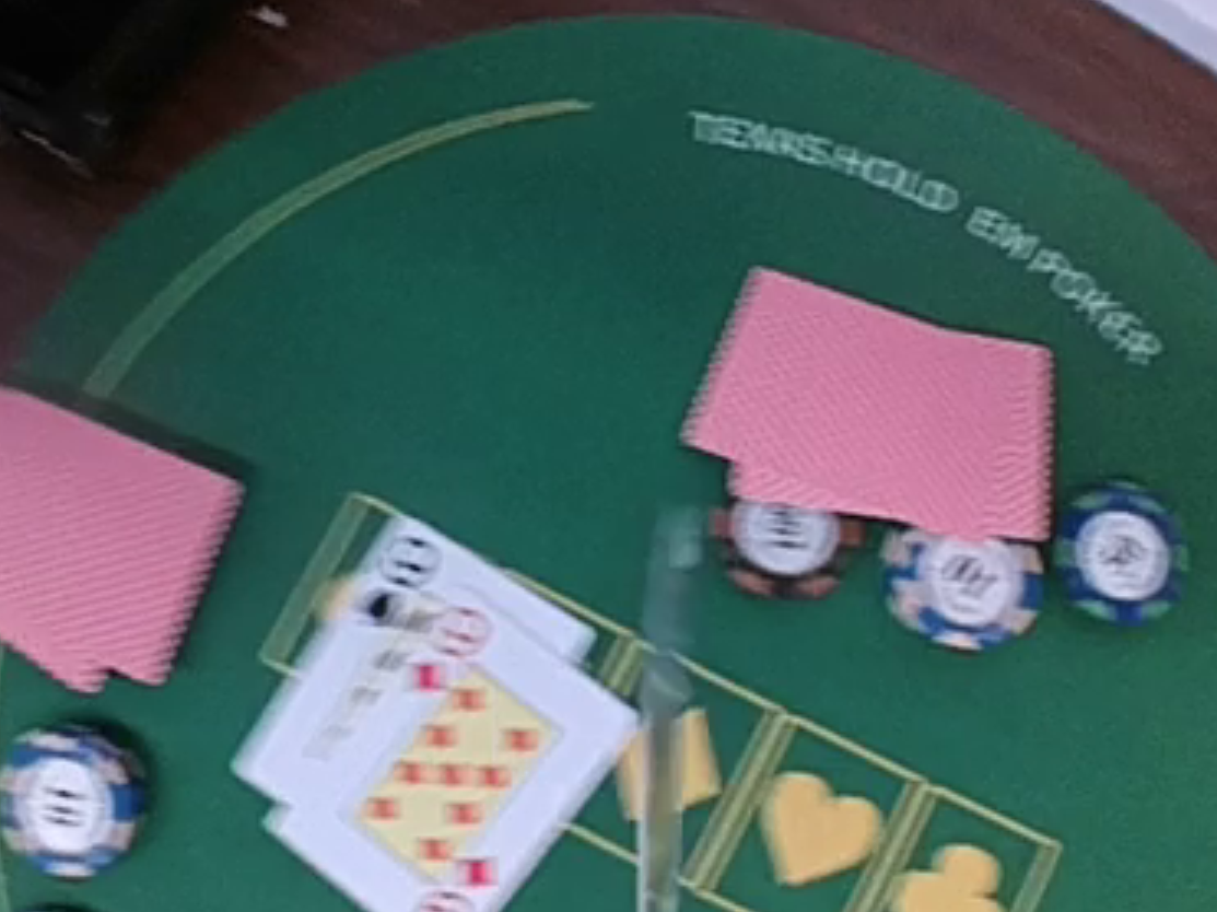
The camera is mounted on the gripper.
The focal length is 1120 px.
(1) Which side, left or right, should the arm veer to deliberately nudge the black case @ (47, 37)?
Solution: left
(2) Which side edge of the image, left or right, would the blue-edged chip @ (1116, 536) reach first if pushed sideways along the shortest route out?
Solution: right
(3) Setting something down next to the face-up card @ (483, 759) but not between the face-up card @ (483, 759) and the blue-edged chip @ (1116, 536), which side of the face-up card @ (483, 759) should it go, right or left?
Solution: left
